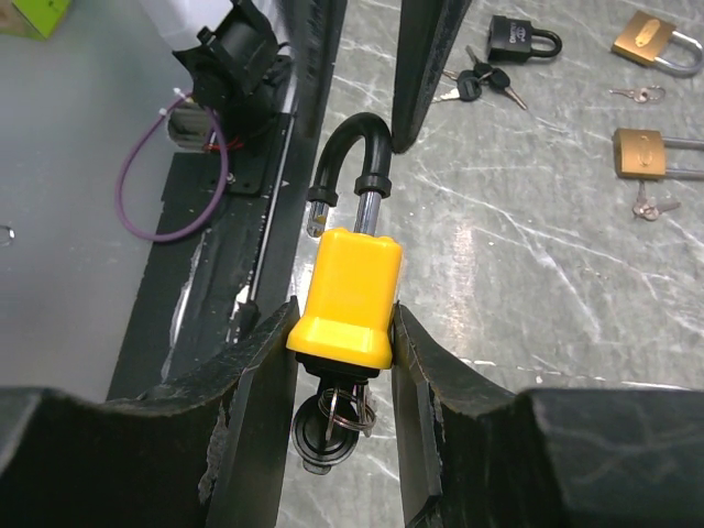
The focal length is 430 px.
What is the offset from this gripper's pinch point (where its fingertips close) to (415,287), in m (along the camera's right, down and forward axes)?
(0.062, 0.008, 0.294)

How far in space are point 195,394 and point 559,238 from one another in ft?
1.473

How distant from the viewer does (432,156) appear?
495 millimetres

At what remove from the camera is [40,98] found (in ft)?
1.831

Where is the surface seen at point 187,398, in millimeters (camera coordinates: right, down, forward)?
(-29, 23, 71)

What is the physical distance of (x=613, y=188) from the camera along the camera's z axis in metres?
0.467

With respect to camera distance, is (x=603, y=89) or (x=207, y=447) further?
(x=603, y=89)

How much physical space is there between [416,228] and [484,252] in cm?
7.6

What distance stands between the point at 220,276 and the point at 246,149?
15.5cm

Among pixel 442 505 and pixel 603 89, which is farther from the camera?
pixel 603 89

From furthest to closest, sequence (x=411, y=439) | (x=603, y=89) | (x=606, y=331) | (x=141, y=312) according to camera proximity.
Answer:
1. (x=603, y=89)
2. (x=141, y=312)
3. (x=606, y=331)
4. (x=411, y=439)

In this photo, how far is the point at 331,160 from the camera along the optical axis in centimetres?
14.3

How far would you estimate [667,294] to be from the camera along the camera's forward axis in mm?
425

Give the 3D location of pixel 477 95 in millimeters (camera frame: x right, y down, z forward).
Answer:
(141, -199, 513)

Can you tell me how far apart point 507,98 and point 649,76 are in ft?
0.567

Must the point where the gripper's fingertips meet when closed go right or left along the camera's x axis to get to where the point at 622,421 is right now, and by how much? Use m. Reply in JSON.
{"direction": "right", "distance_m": 0.025}

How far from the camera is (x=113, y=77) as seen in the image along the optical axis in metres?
0.562

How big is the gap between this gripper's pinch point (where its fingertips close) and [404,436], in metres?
0.057

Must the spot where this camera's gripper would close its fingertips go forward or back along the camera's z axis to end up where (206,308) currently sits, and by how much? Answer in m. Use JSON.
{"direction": "forward", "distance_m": 0.297}

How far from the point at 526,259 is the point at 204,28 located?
0.373m

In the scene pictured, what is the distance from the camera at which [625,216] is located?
456mm

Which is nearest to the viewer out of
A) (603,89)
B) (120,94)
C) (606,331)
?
(606,331)

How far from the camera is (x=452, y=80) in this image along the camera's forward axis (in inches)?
20.84

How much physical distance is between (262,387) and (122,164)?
0.518 metres

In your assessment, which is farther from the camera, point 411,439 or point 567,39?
point 567,39

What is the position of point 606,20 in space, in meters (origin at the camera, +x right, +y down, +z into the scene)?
(0.316, -0.309, 0.548)

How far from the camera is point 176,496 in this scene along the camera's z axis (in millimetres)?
58
